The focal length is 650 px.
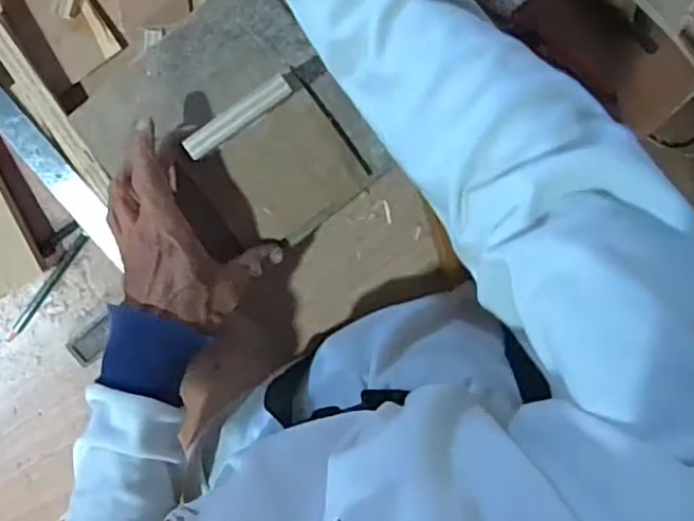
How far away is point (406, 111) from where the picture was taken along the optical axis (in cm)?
33.9

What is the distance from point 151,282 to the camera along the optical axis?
0.421 metres

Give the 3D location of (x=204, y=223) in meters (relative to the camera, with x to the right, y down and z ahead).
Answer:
(-0.104, -0.027, 0.467)

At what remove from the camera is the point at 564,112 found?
300 millimetres

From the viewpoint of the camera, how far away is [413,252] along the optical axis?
1.794 feet

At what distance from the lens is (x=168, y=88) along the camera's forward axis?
459 millimetres

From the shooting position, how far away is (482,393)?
1.460 feet

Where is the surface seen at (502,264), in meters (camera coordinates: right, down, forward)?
(0.071, 0.002, 0.290)

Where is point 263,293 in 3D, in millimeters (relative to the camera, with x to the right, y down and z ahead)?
(-68, 27, 527)

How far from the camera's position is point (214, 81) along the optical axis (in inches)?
18.33

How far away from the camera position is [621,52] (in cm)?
53.4

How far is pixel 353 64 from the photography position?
1.199 ft
